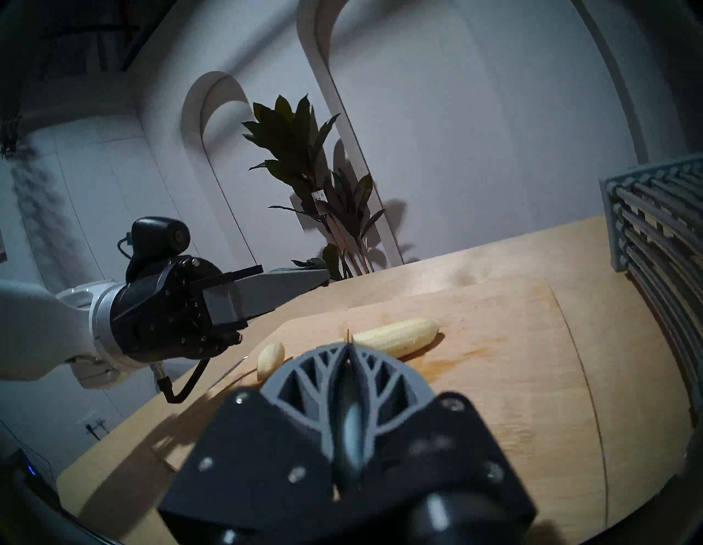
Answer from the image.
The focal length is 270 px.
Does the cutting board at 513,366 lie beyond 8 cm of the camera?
Yes.
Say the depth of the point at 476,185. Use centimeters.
139 cm.
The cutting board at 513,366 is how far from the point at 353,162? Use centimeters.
148 cm.
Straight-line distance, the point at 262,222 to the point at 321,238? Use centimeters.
71 cm.
